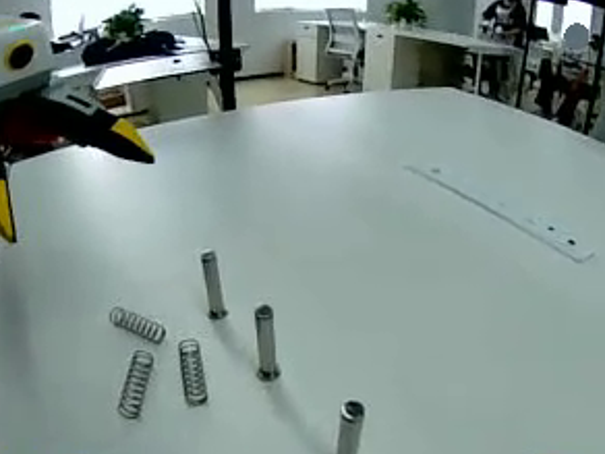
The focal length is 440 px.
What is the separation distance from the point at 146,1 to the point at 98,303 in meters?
4.49

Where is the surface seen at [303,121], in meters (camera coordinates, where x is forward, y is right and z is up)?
(0.848, 0.001, 0.209)

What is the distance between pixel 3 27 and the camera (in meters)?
0.25

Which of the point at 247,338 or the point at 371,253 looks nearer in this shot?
the point at 247,338

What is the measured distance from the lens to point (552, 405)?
0.846 feet

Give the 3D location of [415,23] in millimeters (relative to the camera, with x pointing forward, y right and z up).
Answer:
(4166, 1167, 2166)

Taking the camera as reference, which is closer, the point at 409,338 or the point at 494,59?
the point at 409,338

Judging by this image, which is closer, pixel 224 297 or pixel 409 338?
pixel 409 338

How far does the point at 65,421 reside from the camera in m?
0.25

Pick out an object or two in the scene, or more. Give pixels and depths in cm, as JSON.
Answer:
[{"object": "pins", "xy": [264, 343], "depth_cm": 27.5}]

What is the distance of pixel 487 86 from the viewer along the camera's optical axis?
3.97 meters

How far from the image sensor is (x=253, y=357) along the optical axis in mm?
309

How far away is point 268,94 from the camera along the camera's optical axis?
4.38 metres

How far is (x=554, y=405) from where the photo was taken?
0.26 metres

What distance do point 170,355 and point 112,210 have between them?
11.05 inches

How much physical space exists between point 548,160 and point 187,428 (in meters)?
0.74

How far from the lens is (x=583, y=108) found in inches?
150.70

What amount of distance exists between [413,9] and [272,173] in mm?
4268
